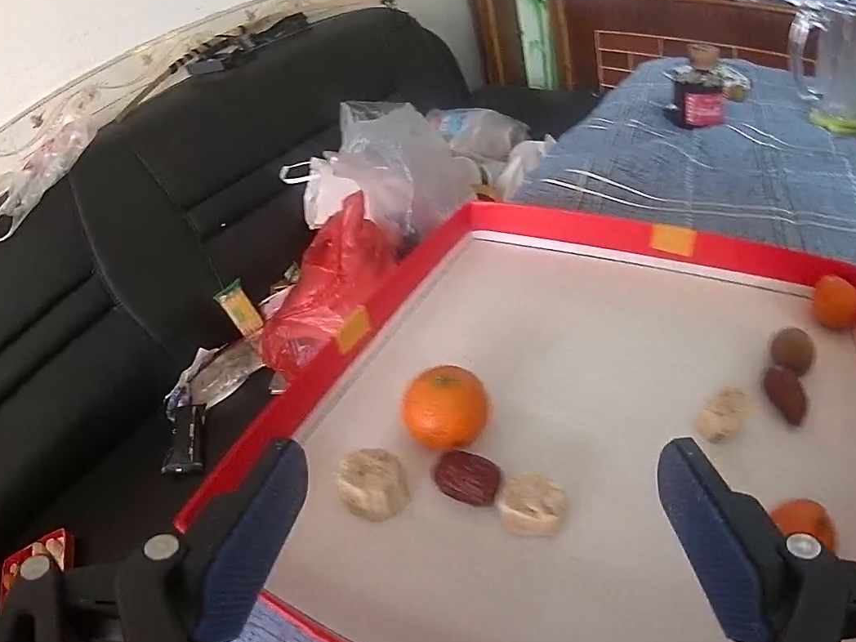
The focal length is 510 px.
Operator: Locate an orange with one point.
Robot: (445, 406)
